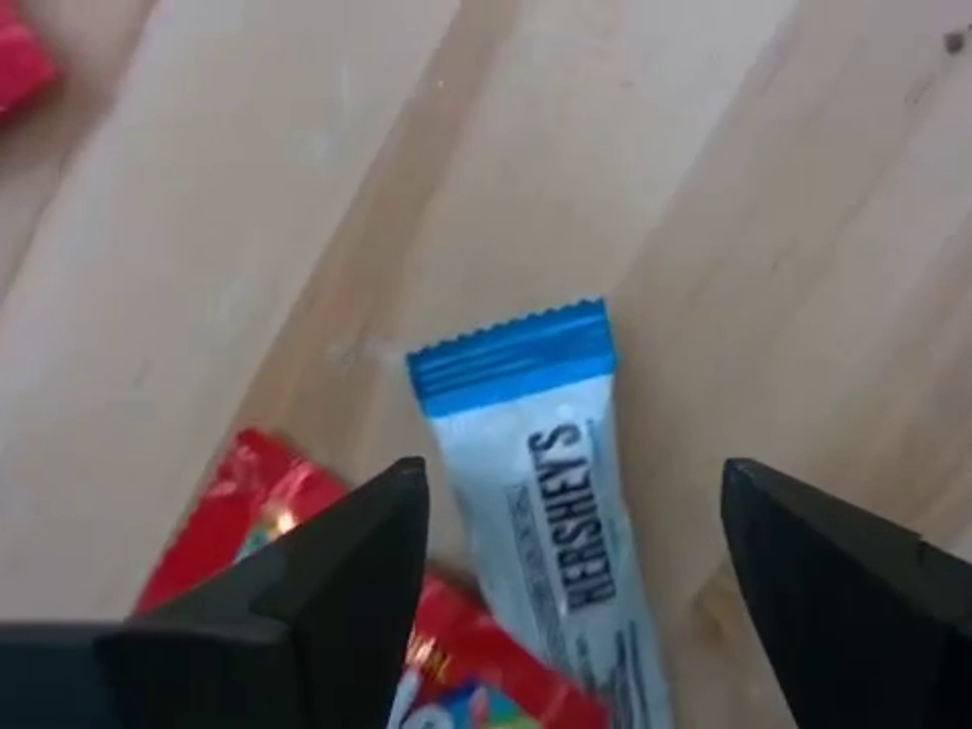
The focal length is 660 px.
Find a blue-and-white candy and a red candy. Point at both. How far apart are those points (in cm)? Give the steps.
Blue-and-white candy: at (543, 507), depth ≈ 10.7 cm
Red candy: at (225, 523), depth ≈ 11.5 cm
Offset across the image ≈ 5.6 cm
Depth offset = 11.5 − 10.7 = 0.8 cm
Straight-line distance = √(offset across the image² + depth offset²) = √(5.6² + 0.8²) = 5.7 cm
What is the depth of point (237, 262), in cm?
11.5
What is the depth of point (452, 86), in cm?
10.8
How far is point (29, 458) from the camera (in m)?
0.122
